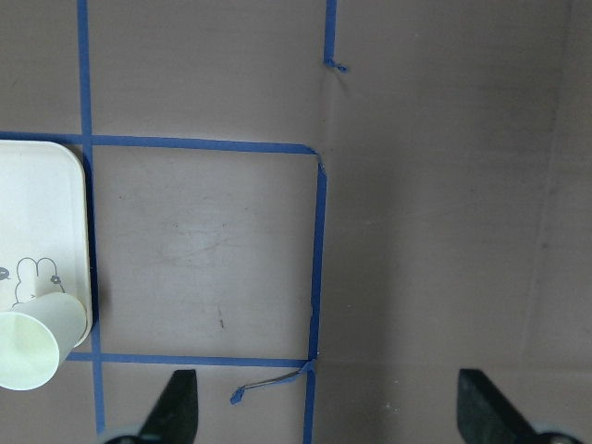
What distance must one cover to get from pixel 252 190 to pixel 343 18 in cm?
19.1

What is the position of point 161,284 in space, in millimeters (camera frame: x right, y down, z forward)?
(-148, 65, 463)

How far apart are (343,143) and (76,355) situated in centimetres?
37.3

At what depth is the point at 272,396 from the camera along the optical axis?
489 mm

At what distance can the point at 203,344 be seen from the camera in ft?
1.56

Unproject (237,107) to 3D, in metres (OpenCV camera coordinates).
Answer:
(-0.061, -0.117, 0.431)

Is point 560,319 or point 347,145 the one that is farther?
point 560,319

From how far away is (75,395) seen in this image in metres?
0.48

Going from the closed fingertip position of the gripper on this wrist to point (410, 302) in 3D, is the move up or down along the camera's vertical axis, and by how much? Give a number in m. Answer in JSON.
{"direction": "down", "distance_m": 0.029}

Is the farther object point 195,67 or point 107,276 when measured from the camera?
point 107,276

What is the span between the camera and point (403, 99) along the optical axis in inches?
17.02

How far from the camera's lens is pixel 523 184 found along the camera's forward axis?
45.1cm

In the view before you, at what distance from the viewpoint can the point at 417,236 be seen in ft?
1.50

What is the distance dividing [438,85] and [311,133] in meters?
0.14

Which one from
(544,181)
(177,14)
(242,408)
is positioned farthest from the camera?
(242,408)

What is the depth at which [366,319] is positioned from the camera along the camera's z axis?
0.47 meters

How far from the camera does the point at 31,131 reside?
0.43 meters

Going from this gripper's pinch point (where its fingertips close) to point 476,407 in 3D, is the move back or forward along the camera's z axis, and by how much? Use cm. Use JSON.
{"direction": "back", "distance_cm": 2.9}

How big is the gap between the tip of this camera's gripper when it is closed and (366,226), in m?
0.31

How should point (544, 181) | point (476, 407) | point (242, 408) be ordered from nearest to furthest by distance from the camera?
point (476, 407), point (544, 181), point (242, 408)

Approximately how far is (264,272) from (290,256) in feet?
0.11

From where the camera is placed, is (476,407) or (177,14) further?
(177,14)

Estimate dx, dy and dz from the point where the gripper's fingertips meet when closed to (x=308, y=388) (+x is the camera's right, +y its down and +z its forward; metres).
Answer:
(-0.001, 0.129, 0.328)

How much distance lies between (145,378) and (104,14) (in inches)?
15.09

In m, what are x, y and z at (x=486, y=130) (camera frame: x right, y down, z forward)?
(0.192, -0.095, 0.440)

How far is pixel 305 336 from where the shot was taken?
477 millimetres

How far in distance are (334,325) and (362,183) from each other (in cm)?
15.9
